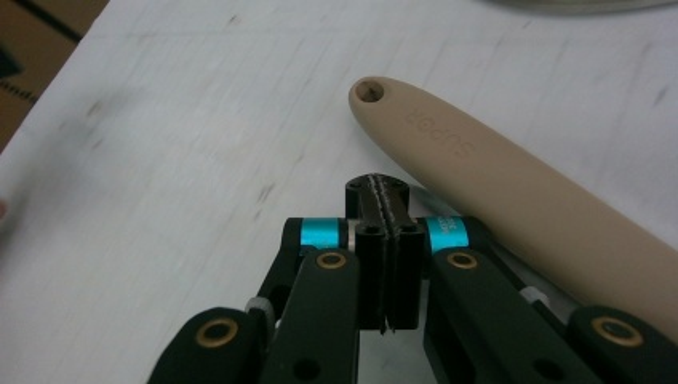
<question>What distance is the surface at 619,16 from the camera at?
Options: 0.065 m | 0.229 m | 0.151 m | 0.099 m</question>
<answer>0.099 m</answer>
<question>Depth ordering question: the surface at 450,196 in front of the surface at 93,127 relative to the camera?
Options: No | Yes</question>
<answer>Yes</answer>
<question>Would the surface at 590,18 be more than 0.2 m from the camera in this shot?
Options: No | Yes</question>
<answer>No</answer>
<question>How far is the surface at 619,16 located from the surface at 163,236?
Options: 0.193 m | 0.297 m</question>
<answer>0.193 m</answer>
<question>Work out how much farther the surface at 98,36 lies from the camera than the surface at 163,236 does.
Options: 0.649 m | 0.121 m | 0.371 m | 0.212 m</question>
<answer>0.212 m</answer>
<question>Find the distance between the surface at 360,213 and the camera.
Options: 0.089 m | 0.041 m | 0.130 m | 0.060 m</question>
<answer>0.089 m</answer>
